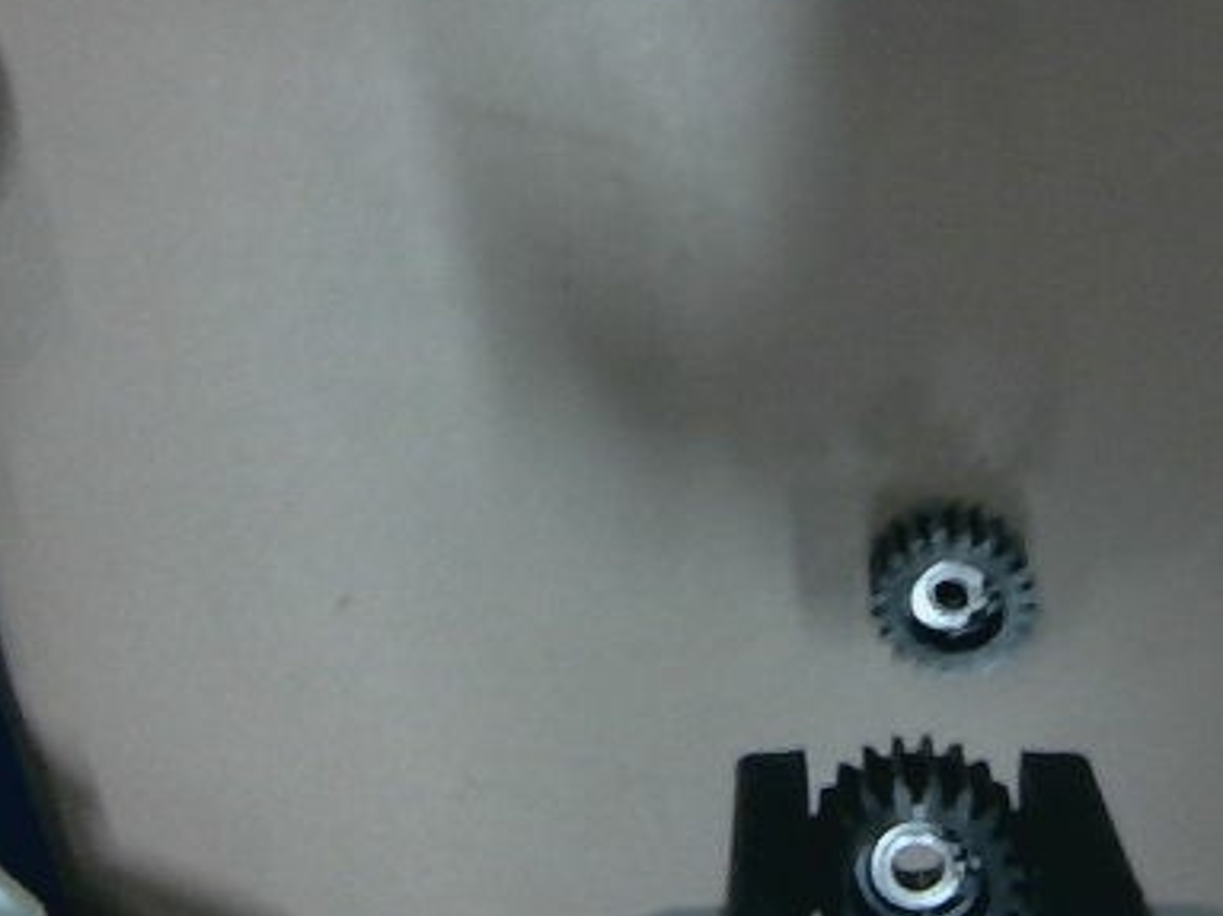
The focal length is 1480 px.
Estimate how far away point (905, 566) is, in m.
0.191
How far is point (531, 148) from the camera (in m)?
0.181
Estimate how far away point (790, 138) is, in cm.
18.0
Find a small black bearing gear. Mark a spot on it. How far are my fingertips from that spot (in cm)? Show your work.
Where the fingertips would meet: pixel (912, 846), depth ≈ 16.0 cm
Small black bearing gear: pixel (921, 882), depth ≈ 13.3 cm
Ahead = object depth - fingertip depth = 13.3 - 16.0 = -2.7 cm
Right of the fingertips ≈ -0.1 cm
Down from the fingertips ≈ -0.6 cm
Distance = √(ahead² + right² + down²) = √((-2.7)² + (-0.1)² + (-0.6)²) = 2.8 cm
